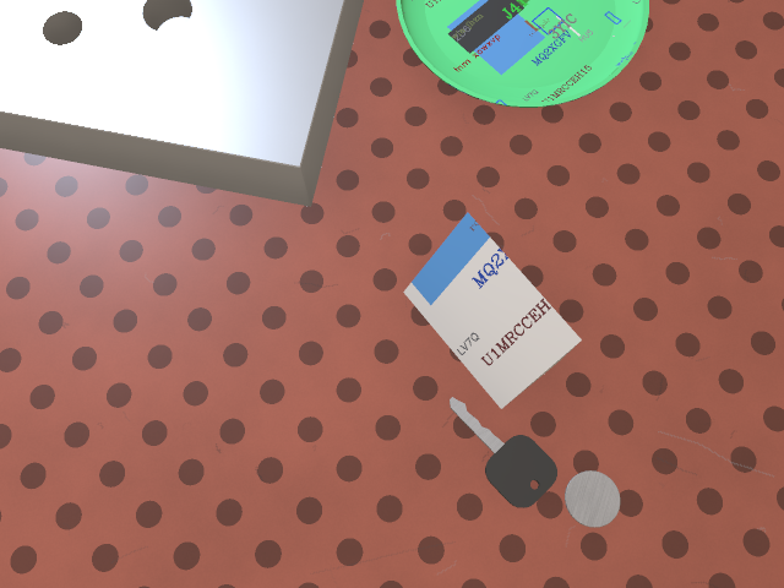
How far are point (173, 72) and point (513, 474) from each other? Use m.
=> 0.233 m
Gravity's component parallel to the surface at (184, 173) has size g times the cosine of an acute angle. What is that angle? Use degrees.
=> 0 deg
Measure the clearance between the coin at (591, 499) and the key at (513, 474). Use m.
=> 0.006 m
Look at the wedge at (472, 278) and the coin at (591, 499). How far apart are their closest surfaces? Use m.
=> 0.042 m
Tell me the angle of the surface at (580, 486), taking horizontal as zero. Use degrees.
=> 0 deg
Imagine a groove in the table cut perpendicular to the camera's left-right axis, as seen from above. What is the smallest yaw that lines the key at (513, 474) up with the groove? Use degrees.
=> 42 deg
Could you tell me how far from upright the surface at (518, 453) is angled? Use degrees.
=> 90 deg
